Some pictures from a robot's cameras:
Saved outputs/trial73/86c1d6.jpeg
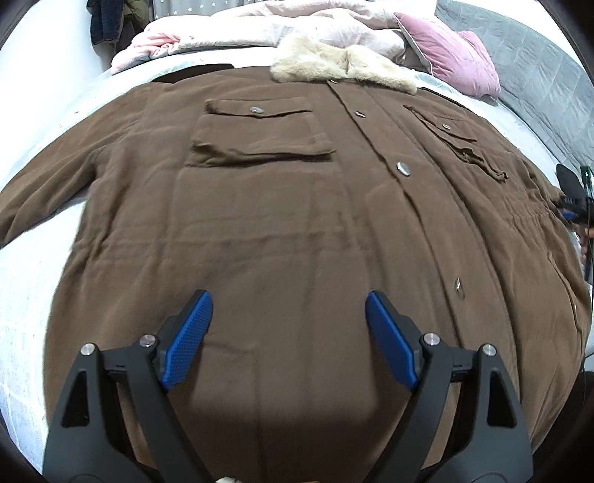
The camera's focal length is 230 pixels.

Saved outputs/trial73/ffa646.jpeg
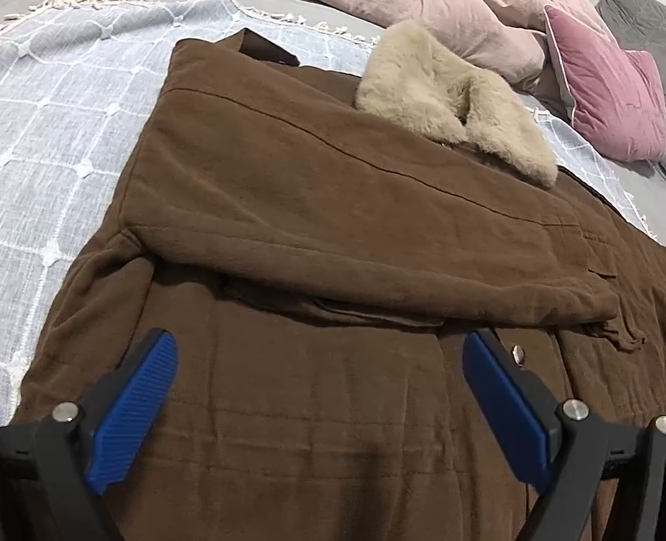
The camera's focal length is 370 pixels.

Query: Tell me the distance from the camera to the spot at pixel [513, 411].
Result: 3.1 in
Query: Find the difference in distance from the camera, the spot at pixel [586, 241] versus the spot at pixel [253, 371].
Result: 6.5 in
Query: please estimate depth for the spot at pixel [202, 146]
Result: 8.4 in
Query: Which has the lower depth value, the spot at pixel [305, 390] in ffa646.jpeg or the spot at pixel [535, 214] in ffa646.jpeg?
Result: The spot at pixel [305, 390] in ffa646.jpeg
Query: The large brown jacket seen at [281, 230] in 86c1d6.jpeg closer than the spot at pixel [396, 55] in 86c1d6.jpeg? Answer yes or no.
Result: Yes
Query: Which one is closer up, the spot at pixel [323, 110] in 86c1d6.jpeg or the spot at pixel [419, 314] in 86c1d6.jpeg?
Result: The spot at pixel [419, 314] in 86c1d6.jpeg
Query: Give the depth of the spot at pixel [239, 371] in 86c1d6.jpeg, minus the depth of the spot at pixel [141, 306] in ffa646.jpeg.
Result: -2.6 in
